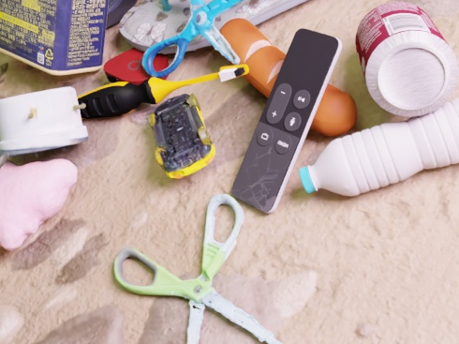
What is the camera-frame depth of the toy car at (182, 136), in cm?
74.2
